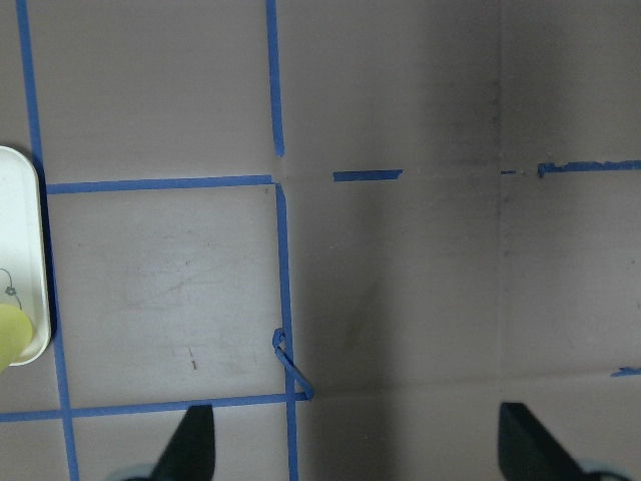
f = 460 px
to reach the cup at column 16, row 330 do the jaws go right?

no

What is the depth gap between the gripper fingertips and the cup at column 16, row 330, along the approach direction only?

Roughly 11.3 inches.

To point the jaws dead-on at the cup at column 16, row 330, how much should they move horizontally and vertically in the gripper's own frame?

Left: 12.3 inches, down: 2.3 inches.

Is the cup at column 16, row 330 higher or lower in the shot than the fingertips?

Higher.

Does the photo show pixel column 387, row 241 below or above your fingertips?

Above.

